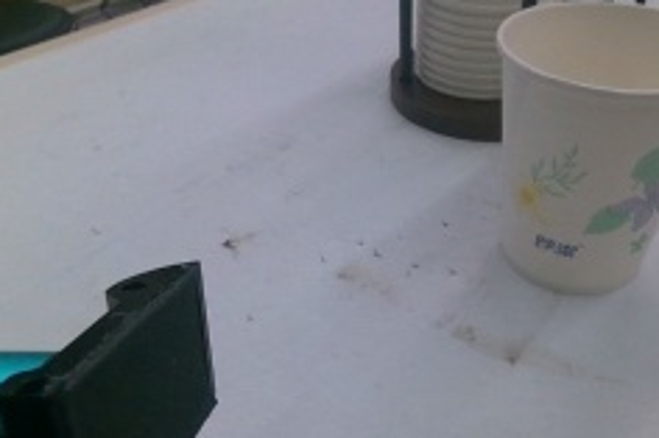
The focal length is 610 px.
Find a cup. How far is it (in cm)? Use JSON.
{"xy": [618, 71], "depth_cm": 21.3}
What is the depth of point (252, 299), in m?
0.215
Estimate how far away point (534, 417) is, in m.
0.178
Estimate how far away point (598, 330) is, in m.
0.203
